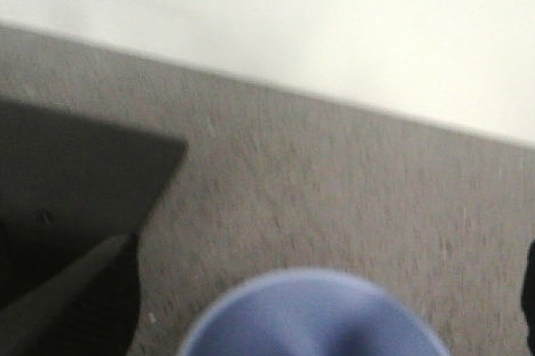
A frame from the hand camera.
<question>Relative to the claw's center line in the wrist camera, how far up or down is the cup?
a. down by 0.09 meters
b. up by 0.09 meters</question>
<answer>a</answer>
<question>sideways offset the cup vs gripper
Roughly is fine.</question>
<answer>left by 0.01 meters</answer>
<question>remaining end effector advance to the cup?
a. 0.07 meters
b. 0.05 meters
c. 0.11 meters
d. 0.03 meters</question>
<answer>a</answer>
